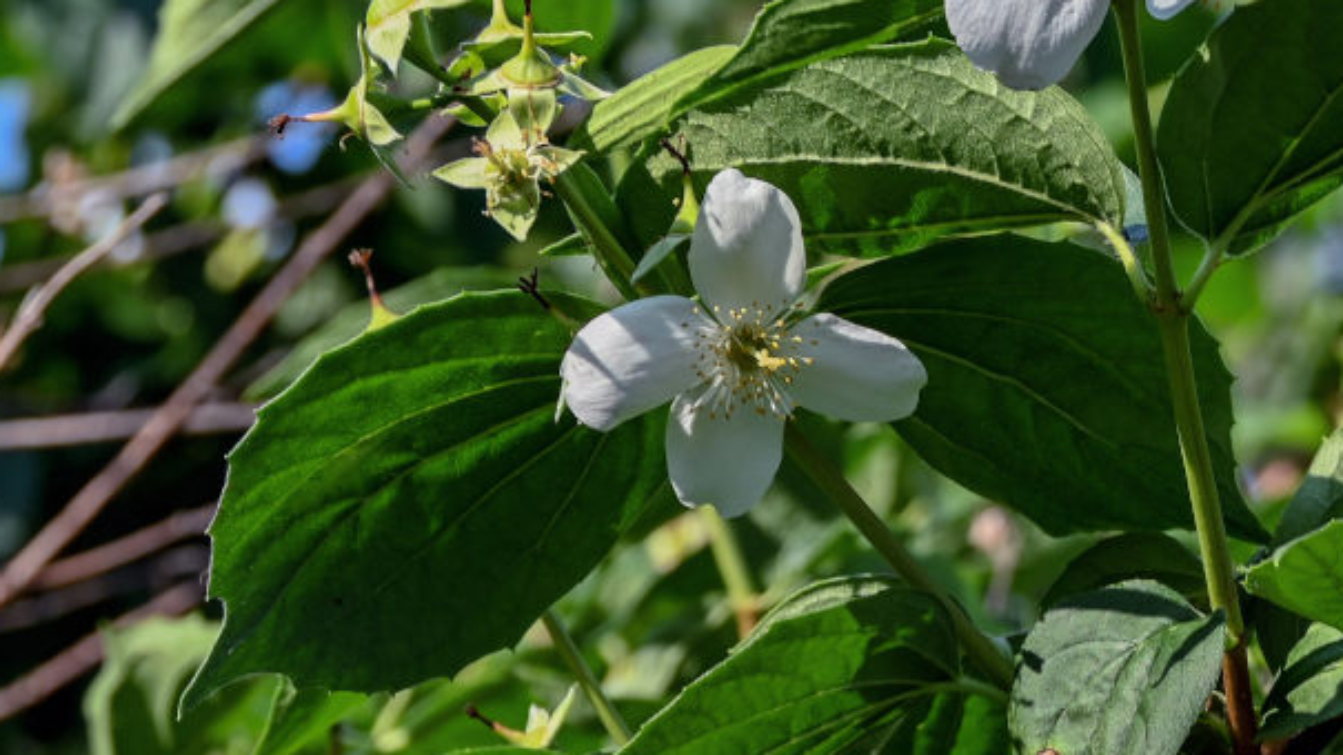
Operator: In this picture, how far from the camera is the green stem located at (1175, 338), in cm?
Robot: 31.6 cm
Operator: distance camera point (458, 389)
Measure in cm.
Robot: 31.9 cm
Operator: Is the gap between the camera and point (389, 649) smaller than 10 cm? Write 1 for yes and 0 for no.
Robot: 0
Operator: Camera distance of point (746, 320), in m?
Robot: 0.316 m
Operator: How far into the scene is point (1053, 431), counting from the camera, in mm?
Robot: 332 mm
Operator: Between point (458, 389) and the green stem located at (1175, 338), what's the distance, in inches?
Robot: 2.4 in
